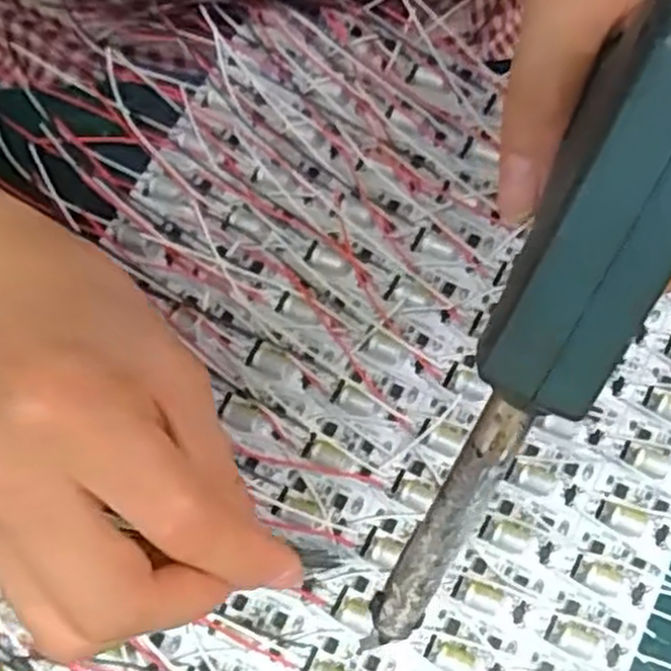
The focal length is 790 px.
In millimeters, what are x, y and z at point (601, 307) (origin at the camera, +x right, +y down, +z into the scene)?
(55, -6, 155)

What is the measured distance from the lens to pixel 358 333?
0.30m

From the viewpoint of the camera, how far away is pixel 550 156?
0.21 m

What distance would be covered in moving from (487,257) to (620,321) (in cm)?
15.4

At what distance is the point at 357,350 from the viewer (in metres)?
0.30

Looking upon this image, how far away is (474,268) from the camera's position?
304 millimetres

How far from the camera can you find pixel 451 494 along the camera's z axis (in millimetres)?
190

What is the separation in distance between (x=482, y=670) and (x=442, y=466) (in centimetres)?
7.2

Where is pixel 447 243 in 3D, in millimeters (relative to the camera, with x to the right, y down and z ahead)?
(45, -34, 304)

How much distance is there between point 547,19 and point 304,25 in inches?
6.72

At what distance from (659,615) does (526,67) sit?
17.7 cm

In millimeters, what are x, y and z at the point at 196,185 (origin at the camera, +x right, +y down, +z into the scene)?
(-49, -56, 339)

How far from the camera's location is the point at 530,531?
0.860ft

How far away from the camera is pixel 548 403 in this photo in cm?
16.7

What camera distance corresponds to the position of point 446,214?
12.44 inches

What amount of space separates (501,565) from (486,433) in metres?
0.10

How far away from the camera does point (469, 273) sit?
0.30m
